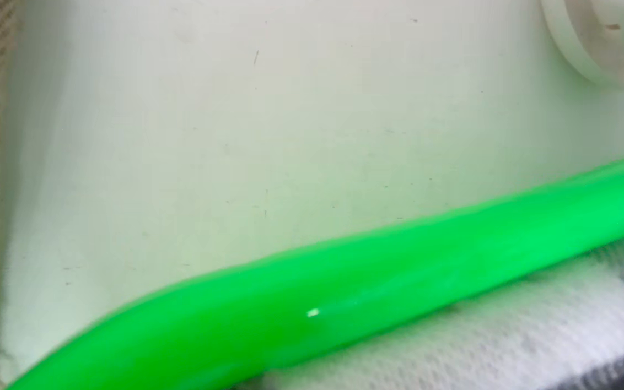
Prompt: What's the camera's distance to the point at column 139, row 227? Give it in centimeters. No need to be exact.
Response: 14 cm

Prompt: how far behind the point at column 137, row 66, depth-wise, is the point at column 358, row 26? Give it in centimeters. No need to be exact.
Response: 3 cm

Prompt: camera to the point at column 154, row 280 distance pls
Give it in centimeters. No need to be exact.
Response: 14 cm

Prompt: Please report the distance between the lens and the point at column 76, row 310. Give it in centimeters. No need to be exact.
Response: 13 cm

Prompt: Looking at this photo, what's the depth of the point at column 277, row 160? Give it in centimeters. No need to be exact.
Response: 15 cm

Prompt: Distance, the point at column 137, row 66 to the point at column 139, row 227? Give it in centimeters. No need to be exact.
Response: 6 cm

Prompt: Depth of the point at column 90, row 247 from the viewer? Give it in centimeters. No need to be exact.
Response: 13 cm

